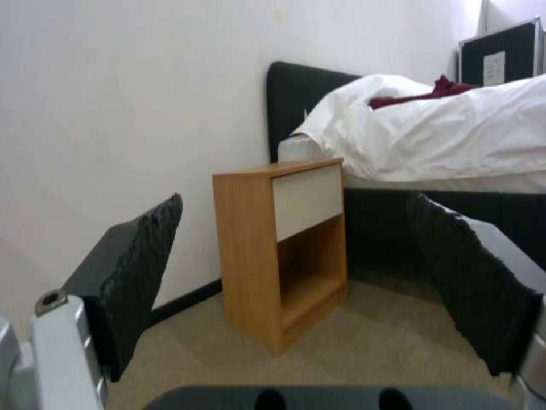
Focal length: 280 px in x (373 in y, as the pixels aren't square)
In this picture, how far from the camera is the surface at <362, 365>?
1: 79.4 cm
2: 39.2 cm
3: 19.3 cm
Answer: 1
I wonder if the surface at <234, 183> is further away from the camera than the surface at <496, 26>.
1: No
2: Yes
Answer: 1
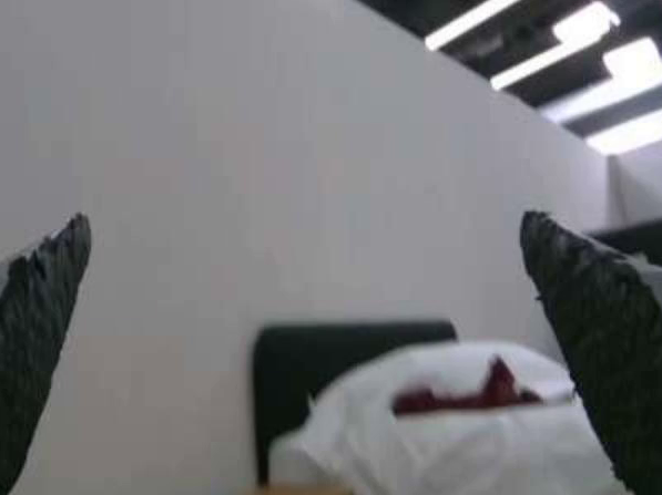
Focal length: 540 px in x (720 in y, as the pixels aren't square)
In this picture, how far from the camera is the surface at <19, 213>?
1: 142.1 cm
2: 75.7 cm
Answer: 1
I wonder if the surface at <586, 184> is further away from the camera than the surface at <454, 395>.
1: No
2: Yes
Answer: 2
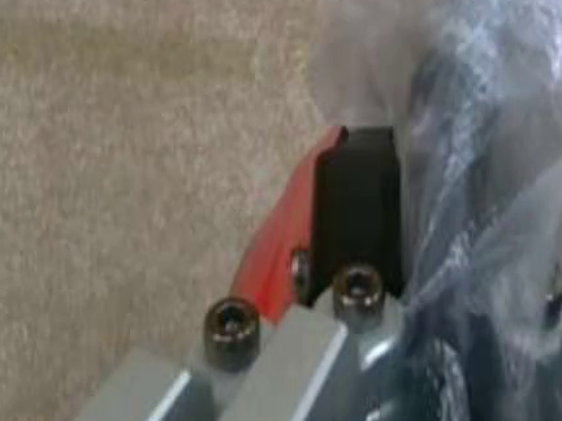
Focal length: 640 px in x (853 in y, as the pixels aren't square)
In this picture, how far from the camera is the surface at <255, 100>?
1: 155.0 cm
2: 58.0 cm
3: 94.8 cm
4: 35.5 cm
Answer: 2
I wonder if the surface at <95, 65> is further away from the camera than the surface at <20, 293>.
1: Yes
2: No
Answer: 1
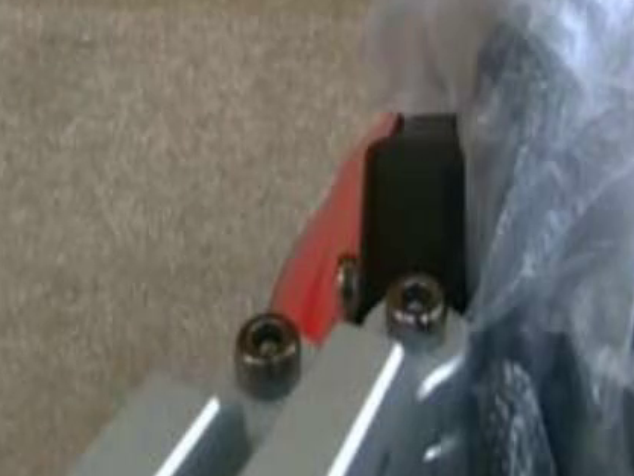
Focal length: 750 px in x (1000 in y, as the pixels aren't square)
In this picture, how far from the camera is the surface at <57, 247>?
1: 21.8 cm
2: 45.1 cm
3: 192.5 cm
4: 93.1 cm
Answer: 2
